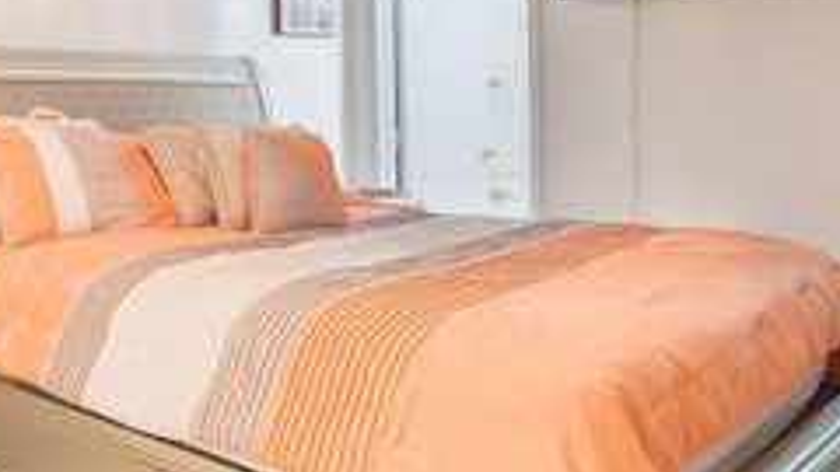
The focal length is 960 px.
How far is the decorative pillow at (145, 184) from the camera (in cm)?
330.3
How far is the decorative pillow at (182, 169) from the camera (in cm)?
323.6
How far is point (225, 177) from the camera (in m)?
3.145
